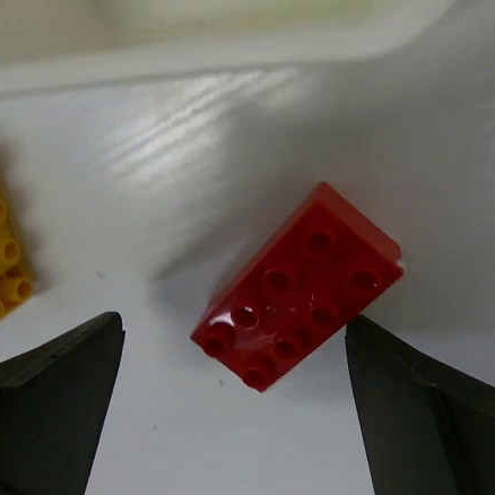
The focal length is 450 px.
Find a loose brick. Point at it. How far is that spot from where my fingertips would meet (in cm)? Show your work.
Where the fingertips would meet: at (232, 325), depth ≈ 14.9 cm
Loose brick: at (298, 286), depth ≈ 12.3 cm
Forward = object depth - fingertip depth = 12.3 - 14.9 = -2.6 cm
Right of the fingertips ≈ 1.9 cm
Down from the fingertips ≈ -1.4 cm
Straight-line distance = sqrt(forward^2 + right^2 + down^2) = sqrt((-2.6)^2 + 1.9^2 + (-1.4)^2) = 3.5 cm
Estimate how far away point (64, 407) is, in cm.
10.5
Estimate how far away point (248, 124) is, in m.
0.128
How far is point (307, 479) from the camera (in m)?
0.188
